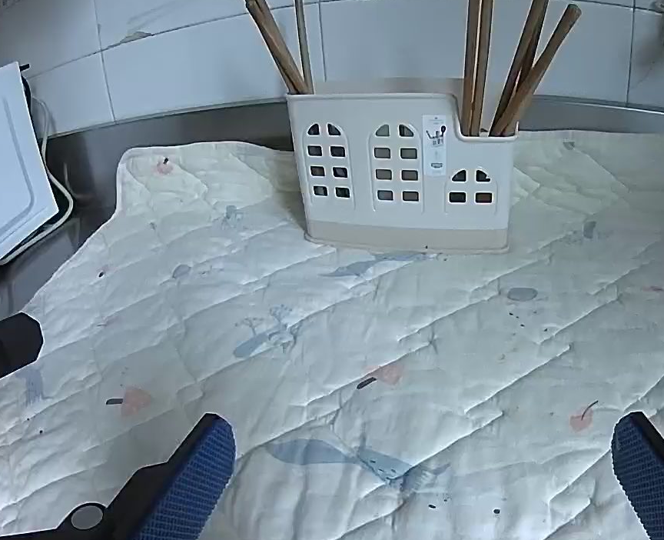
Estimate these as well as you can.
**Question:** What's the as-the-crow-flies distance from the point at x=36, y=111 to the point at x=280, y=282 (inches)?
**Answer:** approx. 22.8in

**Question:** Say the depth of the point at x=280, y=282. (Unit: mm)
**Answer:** approx. 404mm

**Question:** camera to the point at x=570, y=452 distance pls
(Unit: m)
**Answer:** approx. 0.218m

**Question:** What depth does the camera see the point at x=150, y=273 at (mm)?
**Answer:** approx. 450mm

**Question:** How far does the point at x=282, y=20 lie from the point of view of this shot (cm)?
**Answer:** approx. 47.9cm

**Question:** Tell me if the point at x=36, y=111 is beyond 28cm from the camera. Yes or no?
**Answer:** yes

